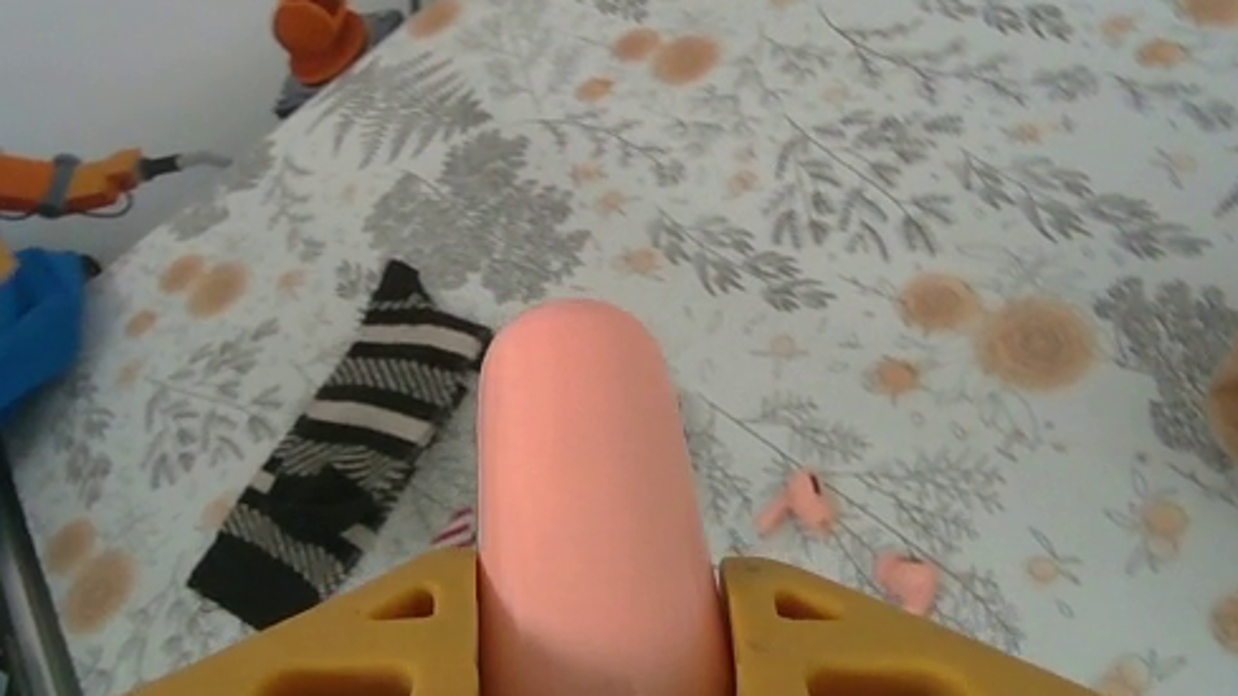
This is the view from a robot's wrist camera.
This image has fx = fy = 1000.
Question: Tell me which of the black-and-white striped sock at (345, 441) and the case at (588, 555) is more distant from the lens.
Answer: the black-and-white striped sock

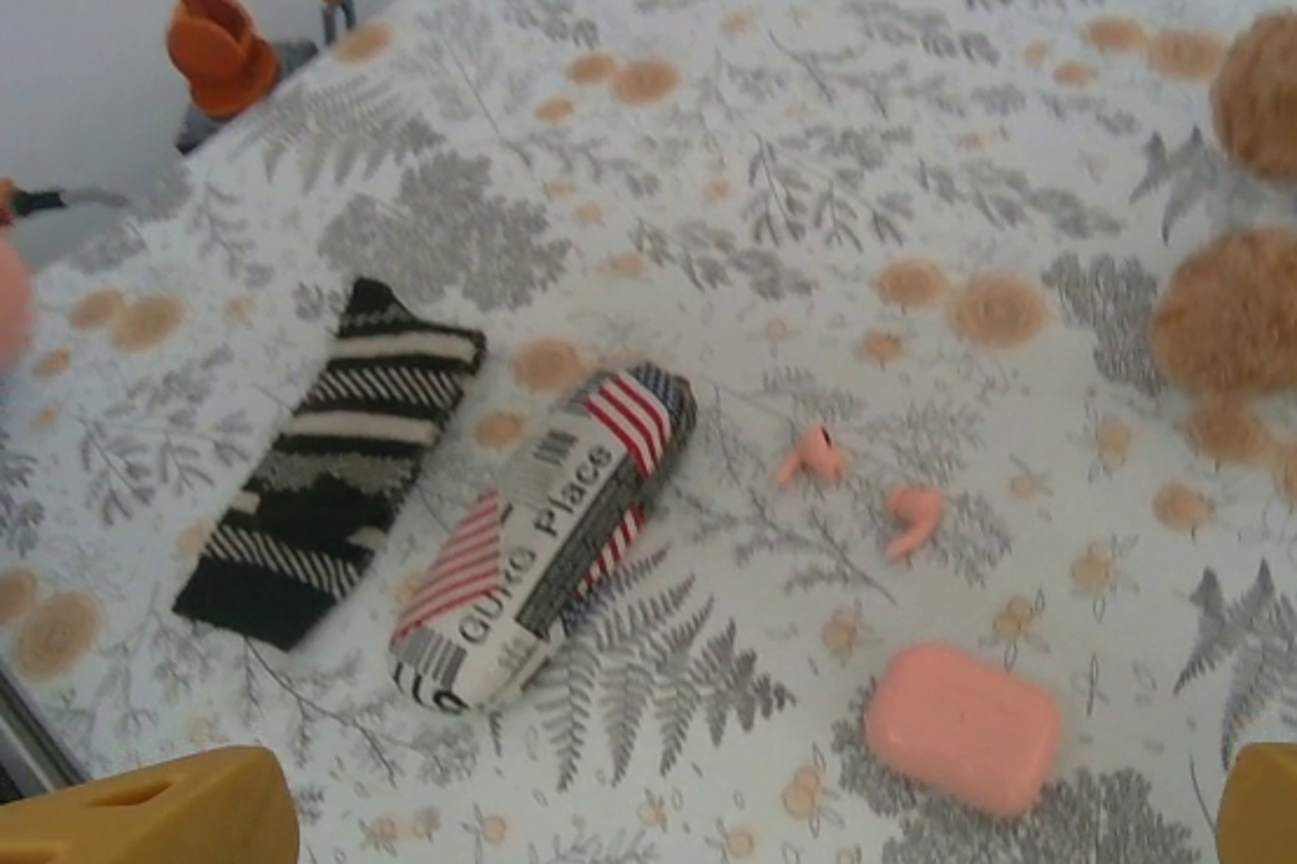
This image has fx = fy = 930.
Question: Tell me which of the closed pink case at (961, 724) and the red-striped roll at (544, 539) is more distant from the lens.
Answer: the red-striped roll

